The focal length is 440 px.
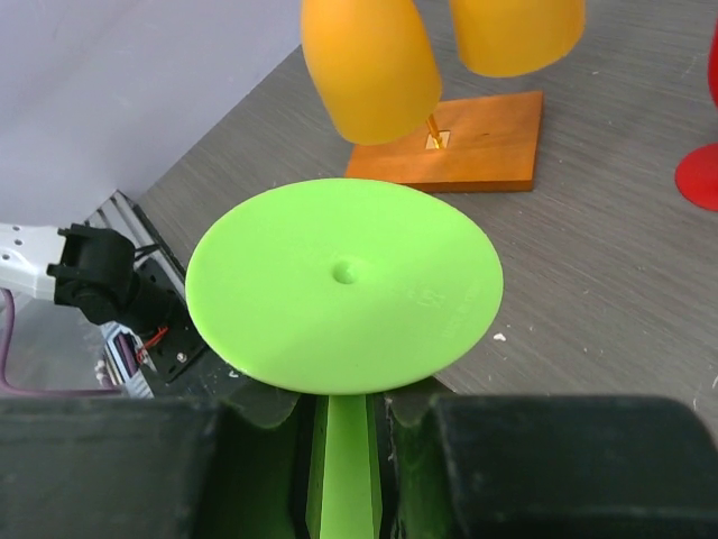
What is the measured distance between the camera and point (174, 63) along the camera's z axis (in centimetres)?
70.1

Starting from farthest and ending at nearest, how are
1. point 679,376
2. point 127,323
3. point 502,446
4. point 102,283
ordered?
point 127,323, point 102,283, point 679,376, point 502,446

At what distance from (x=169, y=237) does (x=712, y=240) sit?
0.63 m

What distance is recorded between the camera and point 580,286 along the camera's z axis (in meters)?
0.38

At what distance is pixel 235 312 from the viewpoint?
0.10 m

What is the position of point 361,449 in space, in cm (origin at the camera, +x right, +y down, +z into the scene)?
(0.2, 4.3, 10.7)

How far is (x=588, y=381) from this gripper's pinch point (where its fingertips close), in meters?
0.28

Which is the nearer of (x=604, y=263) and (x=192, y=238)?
(x=604, y=263)

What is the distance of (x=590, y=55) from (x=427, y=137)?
20.4 centimetres

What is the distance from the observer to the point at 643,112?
43.2 cm

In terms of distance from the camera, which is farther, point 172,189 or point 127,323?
point 172,189

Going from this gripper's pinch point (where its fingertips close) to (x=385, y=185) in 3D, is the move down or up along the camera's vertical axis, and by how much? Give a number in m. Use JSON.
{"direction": "up", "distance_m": 0.044}

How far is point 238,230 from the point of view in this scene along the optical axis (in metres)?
0.12

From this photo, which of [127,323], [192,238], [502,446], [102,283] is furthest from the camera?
[192,238]

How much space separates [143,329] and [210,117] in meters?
0.43

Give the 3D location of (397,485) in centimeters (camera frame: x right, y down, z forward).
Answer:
(0.6, 2.8, 5.8)

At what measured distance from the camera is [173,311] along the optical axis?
544 mm

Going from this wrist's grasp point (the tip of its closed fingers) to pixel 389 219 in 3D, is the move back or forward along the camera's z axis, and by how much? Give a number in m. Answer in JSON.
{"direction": "back", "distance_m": 0.030}

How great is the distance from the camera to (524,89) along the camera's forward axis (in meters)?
0.51

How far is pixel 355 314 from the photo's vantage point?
3.84 inches

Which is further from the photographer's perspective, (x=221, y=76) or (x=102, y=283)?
(x=221, y=76)

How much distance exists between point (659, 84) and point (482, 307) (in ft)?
1.59

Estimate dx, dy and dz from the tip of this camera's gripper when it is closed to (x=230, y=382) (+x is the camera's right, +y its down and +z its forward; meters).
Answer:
(-0.129, 0.098, 0.323)

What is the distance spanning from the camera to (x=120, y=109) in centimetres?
69.0

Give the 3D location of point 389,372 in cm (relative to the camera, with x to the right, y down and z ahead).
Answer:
(0.7, 1.9, 8.7)

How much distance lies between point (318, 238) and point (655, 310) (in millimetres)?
345

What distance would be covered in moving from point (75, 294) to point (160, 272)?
6.33 inches
